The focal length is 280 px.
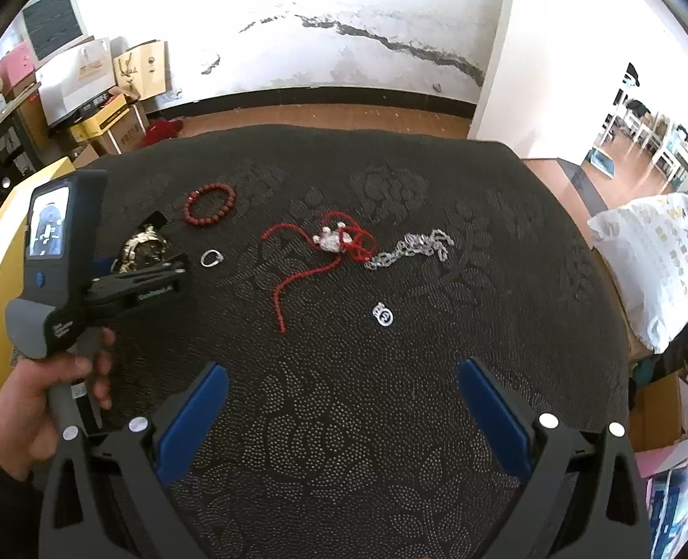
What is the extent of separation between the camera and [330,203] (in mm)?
284

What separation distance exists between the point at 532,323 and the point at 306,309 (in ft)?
0.668

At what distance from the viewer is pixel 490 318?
21.9 centimetres

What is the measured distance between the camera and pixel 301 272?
0.789 feet

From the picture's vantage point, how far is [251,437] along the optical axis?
16.9 centimetres

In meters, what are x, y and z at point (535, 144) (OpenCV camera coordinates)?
(0.955, -0.682, 1.054)

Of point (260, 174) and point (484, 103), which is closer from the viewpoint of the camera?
point (260, 174)

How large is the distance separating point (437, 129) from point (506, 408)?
1454mm

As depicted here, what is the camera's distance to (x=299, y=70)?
1.163 metres

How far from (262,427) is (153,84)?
1723 millimetres

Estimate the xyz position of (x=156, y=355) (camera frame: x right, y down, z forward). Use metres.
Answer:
(-0.160, 0.064, 0.196)

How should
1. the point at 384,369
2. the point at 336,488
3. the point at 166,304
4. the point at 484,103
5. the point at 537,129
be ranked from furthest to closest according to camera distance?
the point at 537,129
the point at 484,103
the point at 166,304
the point at 384,369
the point at 336,488

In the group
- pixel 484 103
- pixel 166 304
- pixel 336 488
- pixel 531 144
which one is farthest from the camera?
pixel 531 144

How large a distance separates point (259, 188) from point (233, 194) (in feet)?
0.099

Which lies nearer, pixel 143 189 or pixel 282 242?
pixel 282 242

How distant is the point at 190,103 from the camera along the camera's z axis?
1.255m

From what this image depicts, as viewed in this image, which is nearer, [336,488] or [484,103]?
[336,488]

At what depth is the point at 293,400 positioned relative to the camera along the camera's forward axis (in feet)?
0.607

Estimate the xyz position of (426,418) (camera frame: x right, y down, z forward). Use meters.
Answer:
(0.059, 0.099, 0.179)

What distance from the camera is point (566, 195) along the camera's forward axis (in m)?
1.037

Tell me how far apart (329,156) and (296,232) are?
13.0 cm

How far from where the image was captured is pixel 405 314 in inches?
8.71

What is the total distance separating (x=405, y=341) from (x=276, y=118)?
141.4cm
